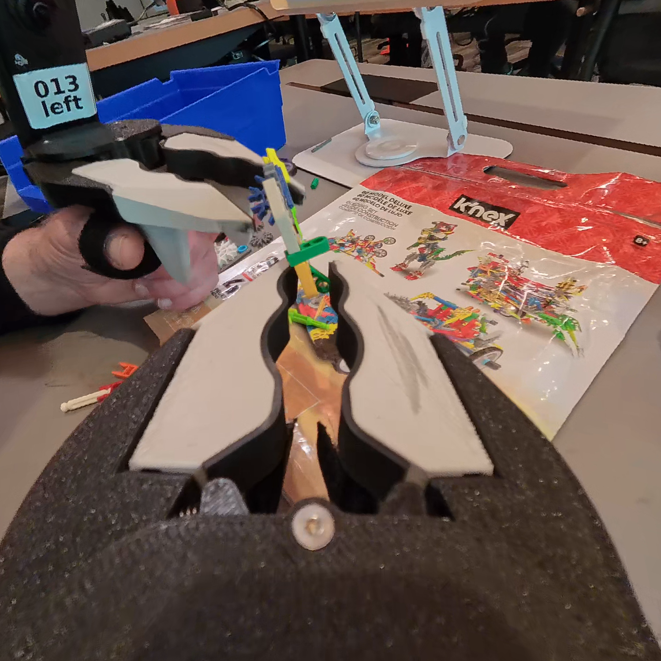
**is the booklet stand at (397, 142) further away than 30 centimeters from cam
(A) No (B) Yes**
(B)

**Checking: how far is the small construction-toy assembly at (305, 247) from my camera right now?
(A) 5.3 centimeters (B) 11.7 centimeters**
(B)

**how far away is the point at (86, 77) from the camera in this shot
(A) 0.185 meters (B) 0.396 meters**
(A)

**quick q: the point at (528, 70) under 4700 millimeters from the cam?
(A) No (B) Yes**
(B)

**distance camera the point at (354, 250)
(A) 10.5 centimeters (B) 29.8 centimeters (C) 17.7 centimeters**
(B)

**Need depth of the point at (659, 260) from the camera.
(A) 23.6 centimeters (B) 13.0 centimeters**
(A)

